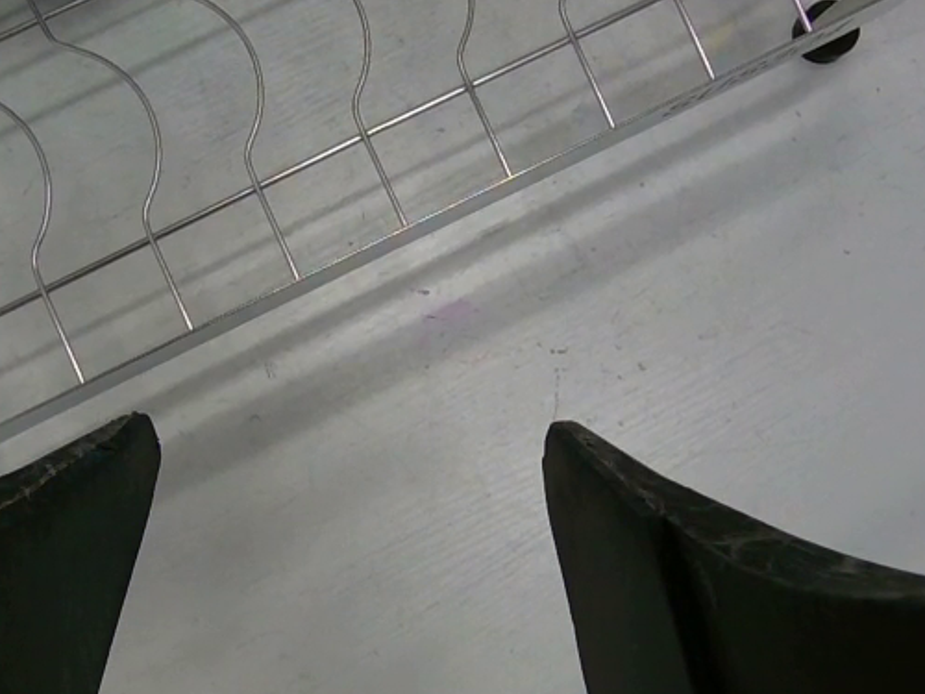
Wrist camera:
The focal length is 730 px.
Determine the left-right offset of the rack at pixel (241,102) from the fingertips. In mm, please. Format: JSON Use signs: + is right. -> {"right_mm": -47}
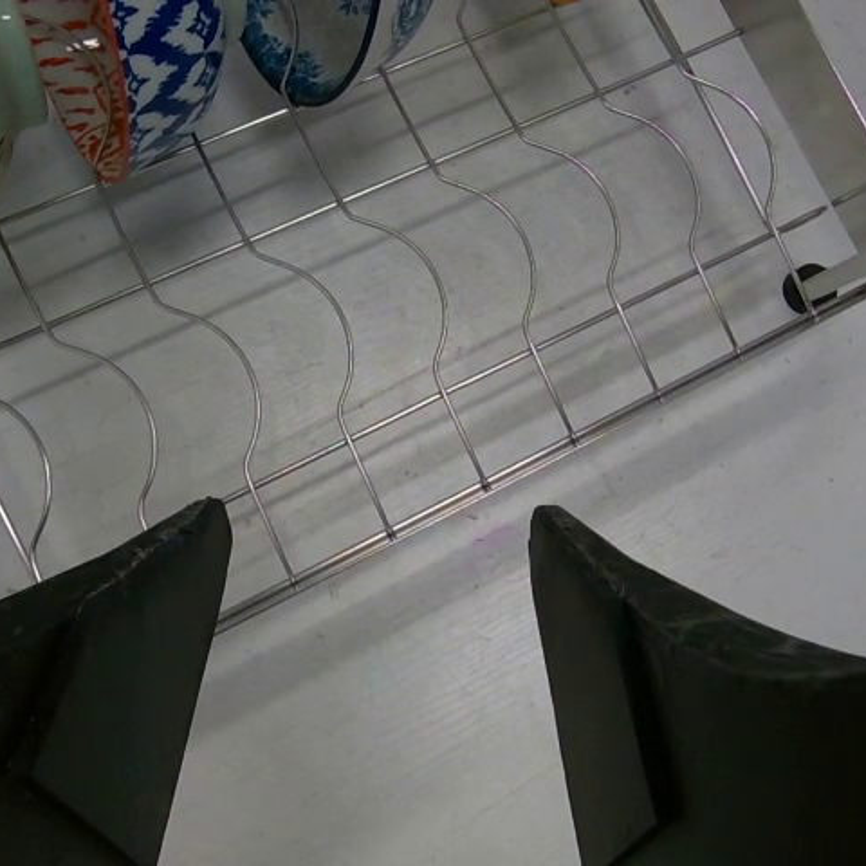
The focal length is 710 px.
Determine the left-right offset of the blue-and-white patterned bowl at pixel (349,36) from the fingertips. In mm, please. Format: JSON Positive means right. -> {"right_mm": -14}
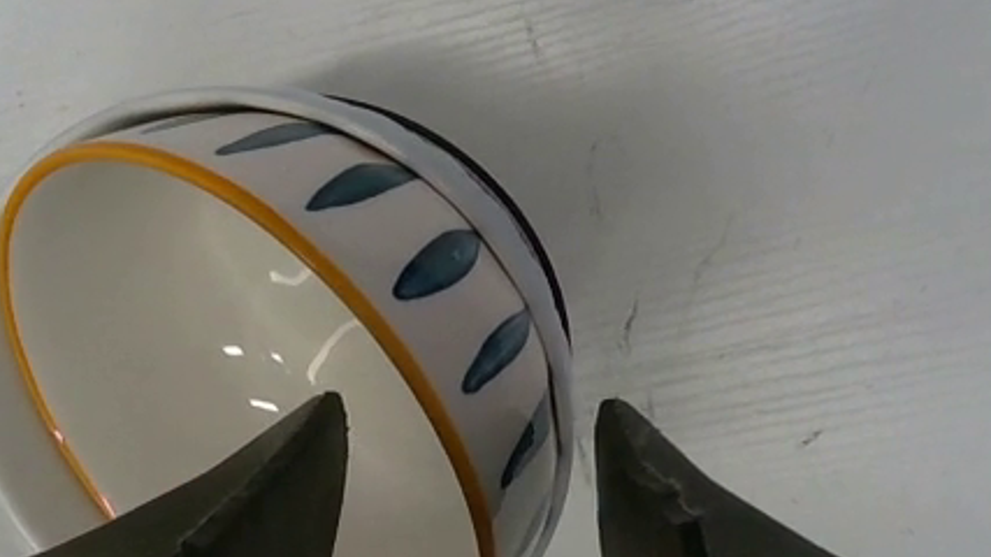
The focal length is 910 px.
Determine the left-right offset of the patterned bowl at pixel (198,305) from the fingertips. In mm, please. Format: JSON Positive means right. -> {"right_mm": -63}
